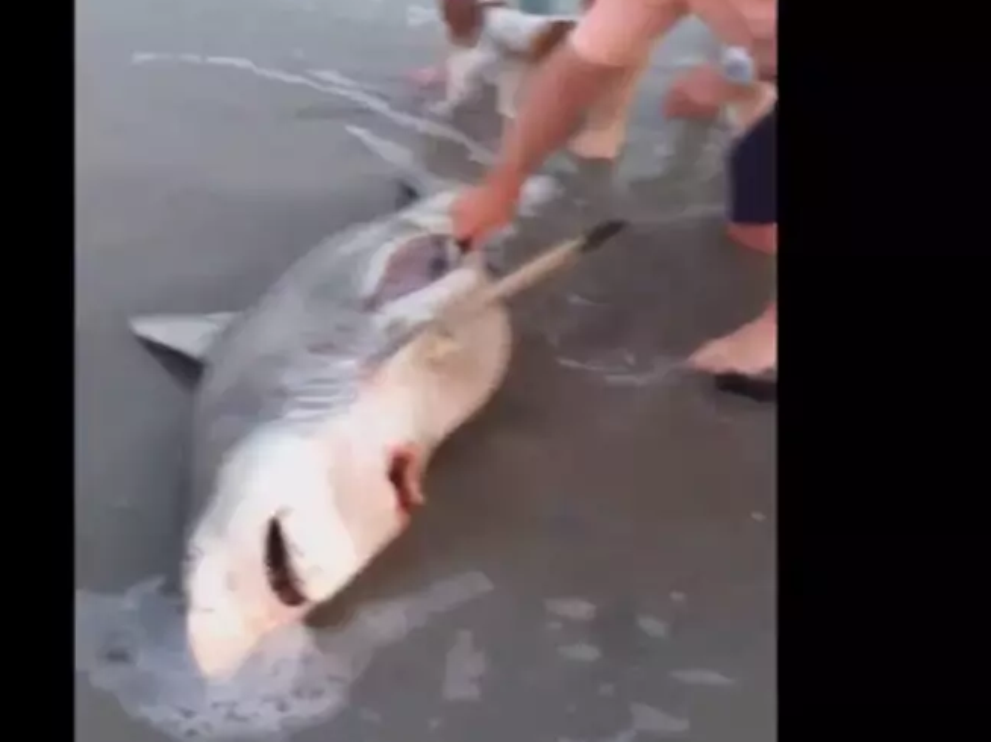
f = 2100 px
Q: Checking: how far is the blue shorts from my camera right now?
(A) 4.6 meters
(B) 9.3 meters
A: (A)
